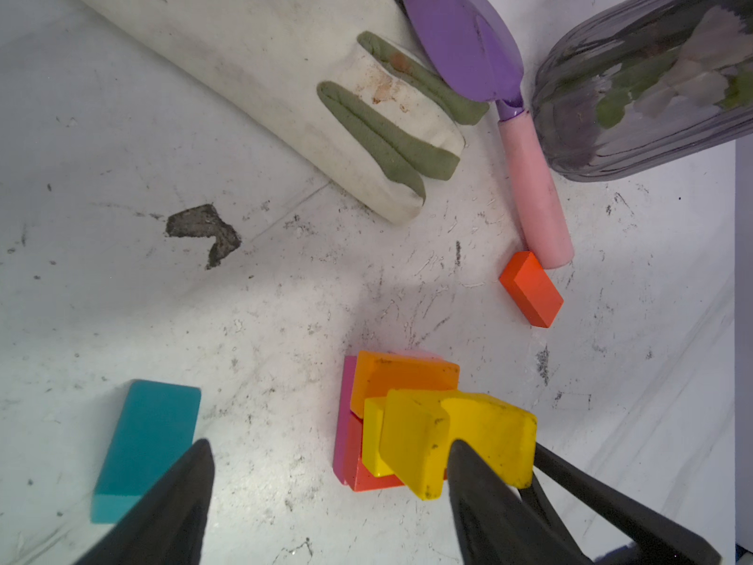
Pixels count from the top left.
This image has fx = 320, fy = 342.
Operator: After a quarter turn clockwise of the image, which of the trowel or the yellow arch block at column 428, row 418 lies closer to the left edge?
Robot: the yellow arch block
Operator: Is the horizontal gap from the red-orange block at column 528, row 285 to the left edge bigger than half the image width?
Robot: yes
